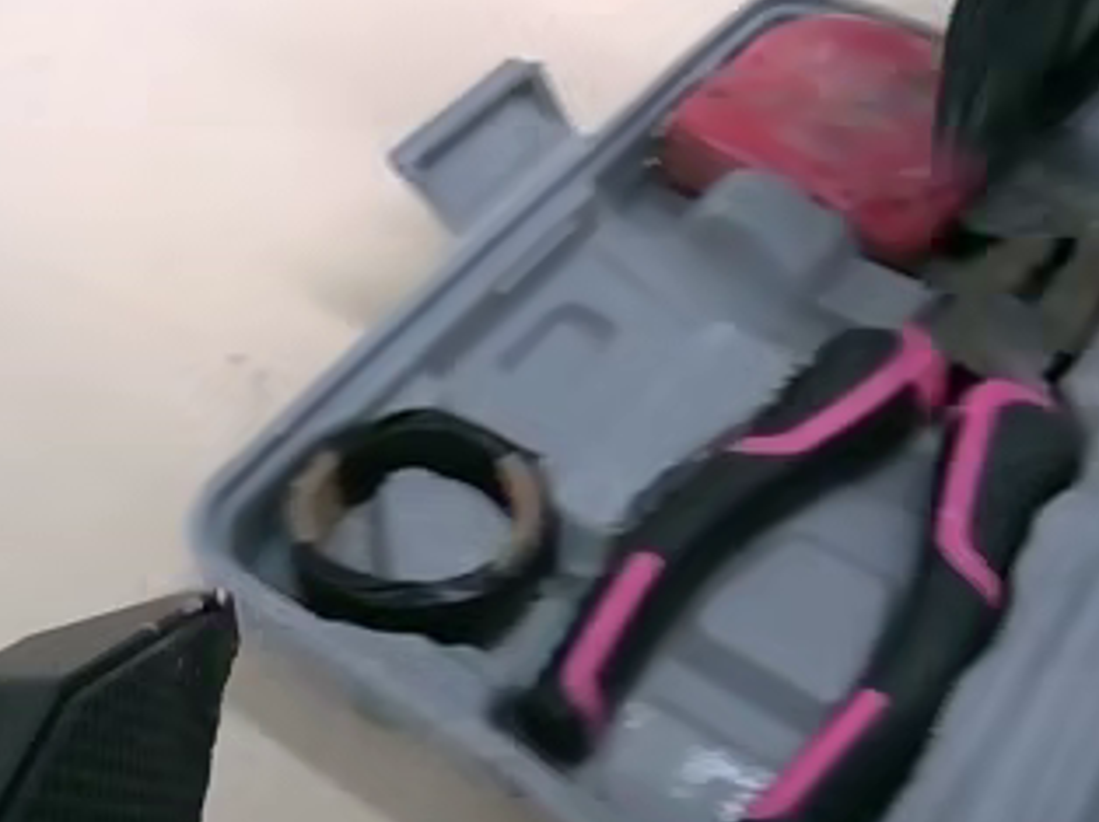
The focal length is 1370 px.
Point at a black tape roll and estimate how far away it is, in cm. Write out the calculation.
Position in the image: (467, 606)
Opposite edges: (285, 526), (554, 526)
Apparent span = 554 - 285 = 269 px
Real span ~ 4.2 cm
Distance = focal length * real span / apparent span = 1370 * 4.2 / 269 = 21.4 cm
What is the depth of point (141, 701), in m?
0.082
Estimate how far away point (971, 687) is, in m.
0.201
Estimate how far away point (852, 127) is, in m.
0.283
